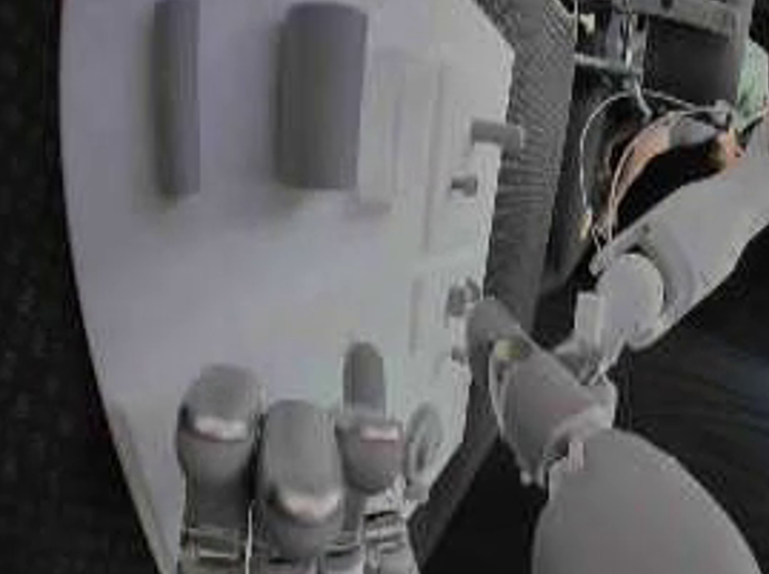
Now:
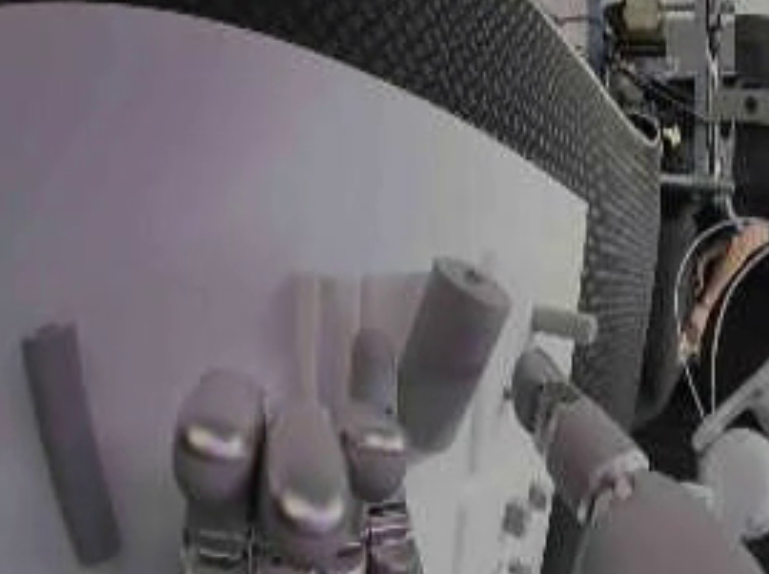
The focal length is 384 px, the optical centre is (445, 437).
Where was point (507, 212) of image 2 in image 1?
[457, 39]
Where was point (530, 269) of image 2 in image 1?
[471, 88]
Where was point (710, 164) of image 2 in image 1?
[622, 51]
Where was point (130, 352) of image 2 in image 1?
[210, 55]
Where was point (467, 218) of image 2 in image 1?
[431, 34]
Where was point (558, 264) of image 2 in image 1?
[491, 91]
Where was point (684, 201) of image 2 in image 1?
[595, 82]
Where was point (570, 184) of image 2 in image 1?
[502, 32]
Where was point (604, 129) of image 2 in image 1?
out of view
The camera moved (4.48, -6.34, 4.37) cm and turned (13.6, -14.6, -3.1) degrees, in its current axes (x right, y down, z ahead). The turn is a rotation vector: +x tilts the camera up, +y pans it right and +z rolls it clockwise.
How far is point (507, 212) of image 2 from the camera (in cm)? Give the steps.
Same point in image 1: (457, 39)
Lens distortion: too large to triangulate
Depth ≈ 21.6 cm
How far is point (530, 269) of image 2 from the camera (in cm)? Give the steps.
Same point in image 1: (471, 88)
Lens distortion: too large to triangulate
Depth ≈ 24.7 cm
